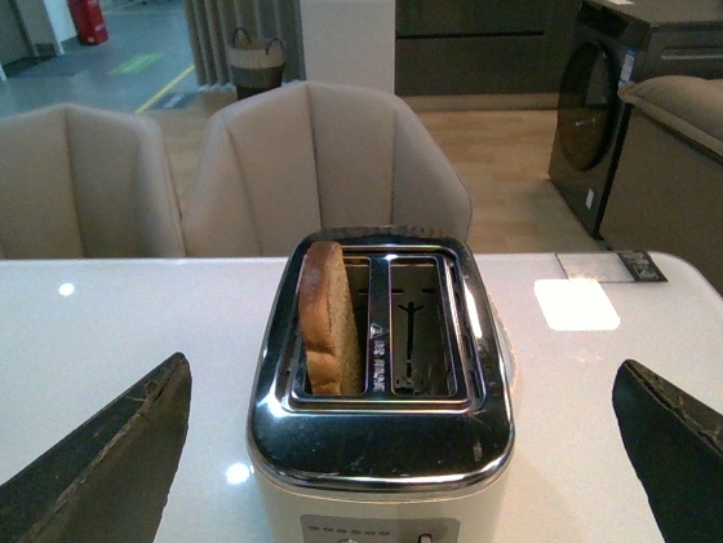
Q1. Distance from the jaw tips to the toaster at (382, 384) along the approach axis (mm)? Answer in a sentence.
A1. Ignoring sideways offset, the toaster at (382, 384) is ahead of the fingertips along the tool axis by 151 millimeters.

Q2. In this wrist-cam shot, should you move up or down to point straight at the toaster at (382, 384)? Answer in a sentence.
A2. To point right at the toaster at (382, 384), the image-frame shift for the gripper is down.

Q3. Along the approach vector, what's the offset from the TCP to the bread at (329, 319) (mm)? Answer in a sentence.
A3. The forward distance from the fingertips along the tool axis to the bread at (329, 319) is 177 millimeters.

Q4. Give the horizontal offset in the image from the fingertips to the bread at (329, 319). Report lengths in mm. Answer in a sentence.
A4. The lateral move that lines the hand up with the bread at (329, 319) is 26 millimeters left.

